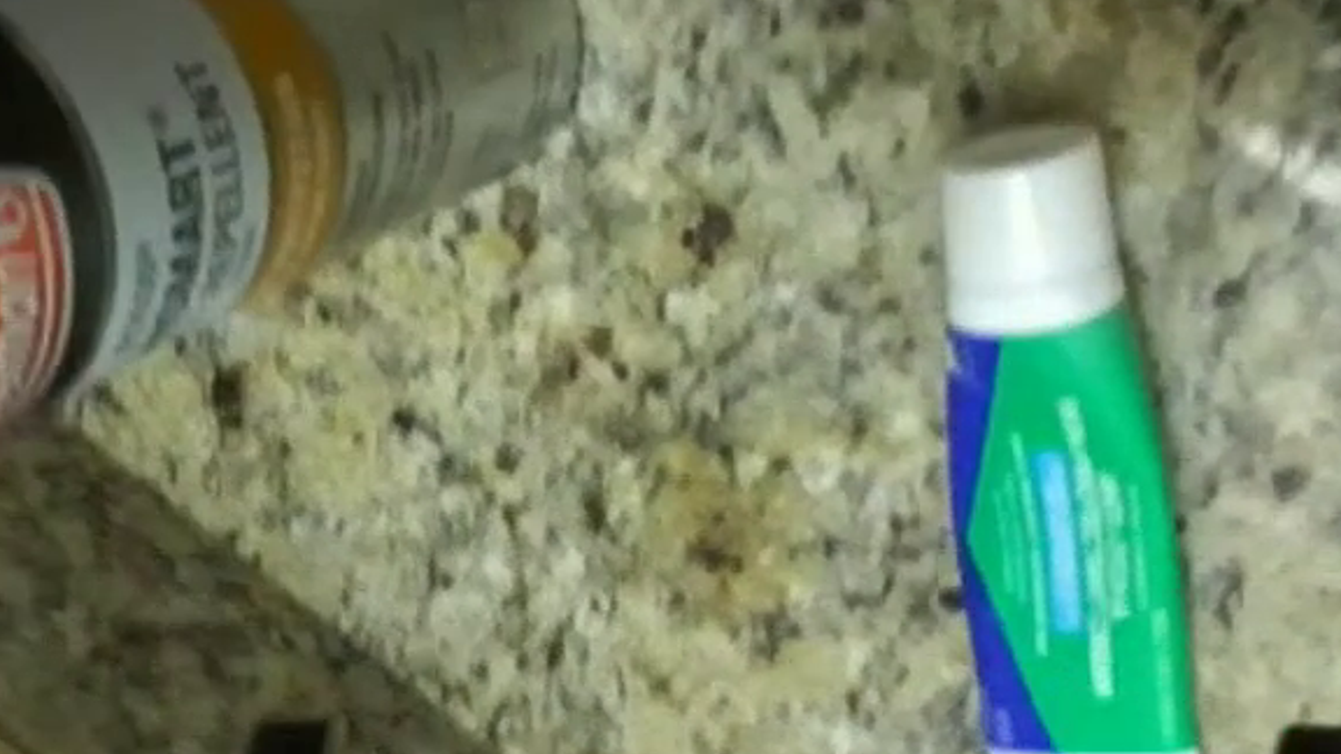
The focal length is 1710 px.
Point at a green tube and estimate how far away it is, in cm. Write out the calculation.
Pixel: (1074, 522)
Opposite edges: (949, 489), (1166, 468)
Span in pixels = sqrt((1166 - 949)^2 + (489 - 468)^2) = 218 px
Actual span ≈ 3.2 cm
Depth = focal length * actual span / span in pixels = 1710 * 3.2 / 218 = 25.1 cm
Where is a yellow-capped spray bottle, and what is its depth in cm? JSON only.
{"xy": [29, 201], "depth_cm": 17.3}
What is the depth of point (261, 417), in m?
0.35
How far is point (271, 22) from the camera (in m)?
0.21
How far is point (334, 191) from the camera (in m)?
0.23
